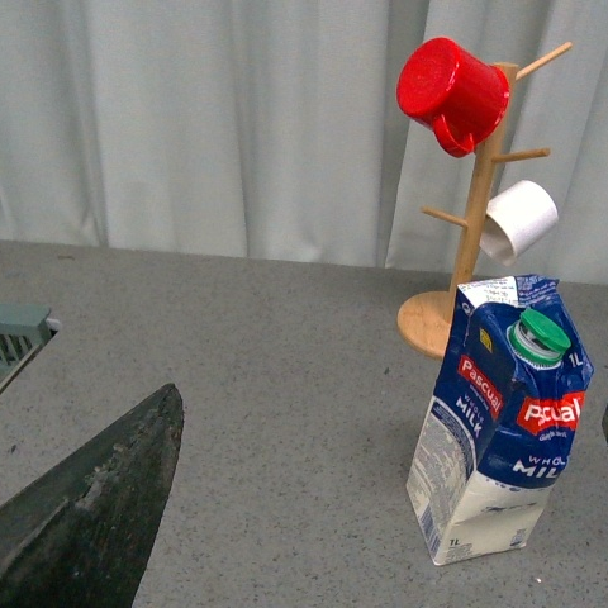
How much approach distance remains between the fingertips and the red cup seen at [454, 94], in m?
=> That'd be 0.350 m.
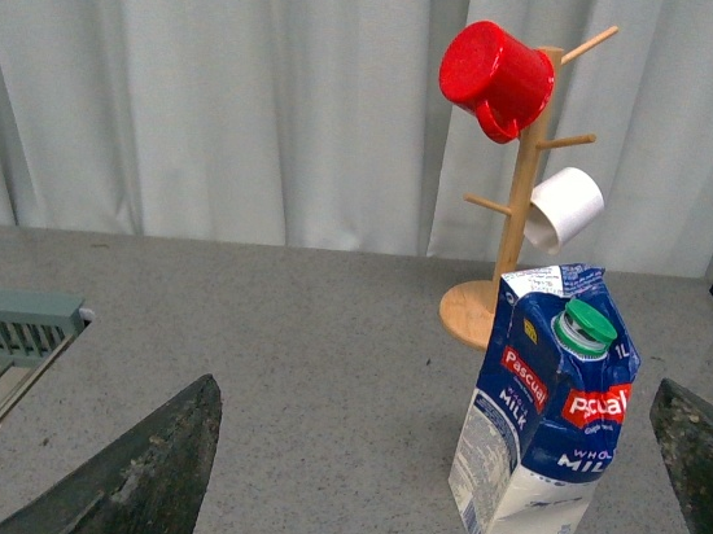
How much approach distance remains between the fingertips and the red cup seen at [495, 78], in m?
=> That'd be 0.349 m.
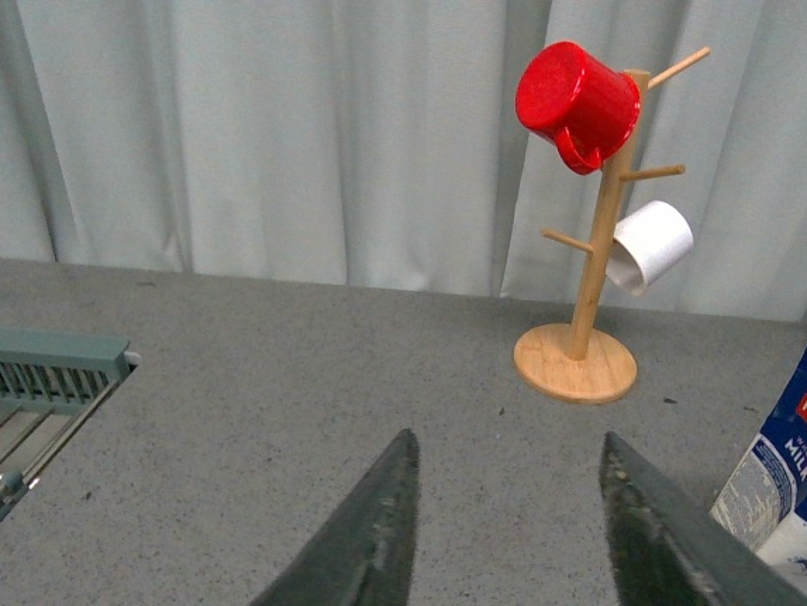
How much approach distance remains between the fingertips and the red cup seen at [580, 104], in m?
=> That'd be 0.351 m.
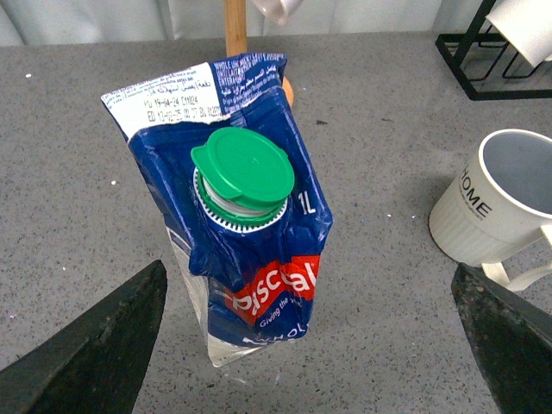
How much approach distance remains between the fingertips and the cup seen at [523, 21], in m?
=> That'd be 0.333 m.
